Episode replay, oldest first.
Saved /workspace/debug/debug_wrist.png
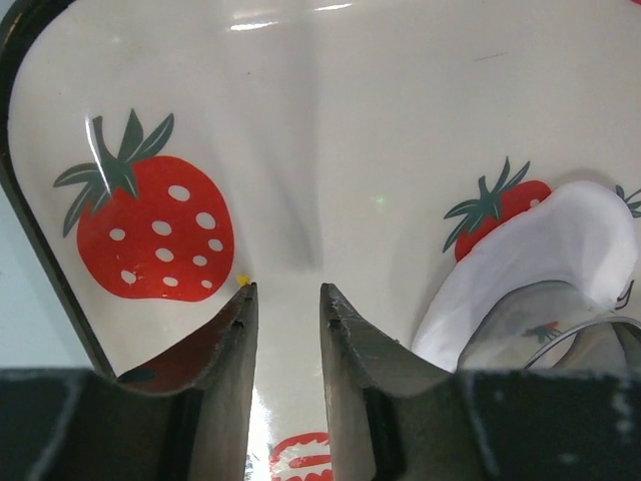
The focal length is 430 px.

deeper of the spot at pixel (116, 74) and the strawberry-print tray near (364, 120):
The strawberry-print tray near (364, 120)
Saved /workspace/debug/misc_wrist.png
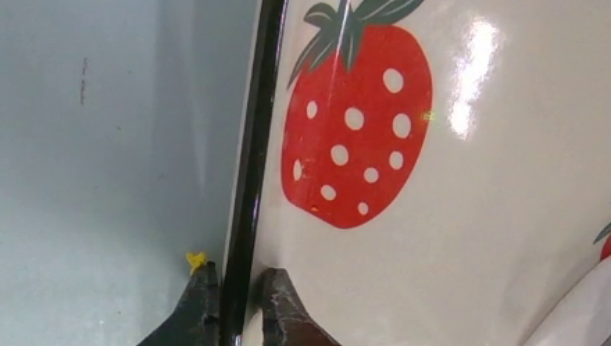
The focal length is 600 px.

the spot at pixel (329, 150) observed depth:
14.9 centimetres
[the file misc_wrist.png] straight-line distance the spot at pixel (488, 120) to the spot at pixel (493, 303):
6.3 centimetres
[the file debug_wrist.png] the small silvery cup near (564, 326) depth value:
18.2 centimetres
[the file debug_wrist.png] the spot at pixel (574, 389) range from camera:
3.5 centimetres
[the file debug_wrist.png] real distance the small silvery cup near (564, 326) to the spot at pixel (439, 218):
7.2 centimetres
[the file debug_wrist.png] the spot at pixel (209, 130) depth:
12.5 centimetres
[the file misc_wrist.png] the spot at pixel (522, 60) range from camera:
16.2 centimetres
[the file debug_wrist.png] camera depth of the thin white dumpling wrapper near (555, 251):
18.4 centimetres
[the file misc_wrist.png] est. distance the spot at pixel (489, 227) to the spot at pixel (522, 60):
4.9 centimetres
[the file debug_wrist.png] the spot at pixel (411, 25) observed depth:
12.9 centimetres
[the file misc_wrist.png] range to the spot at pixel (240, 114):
13.7 centimetres
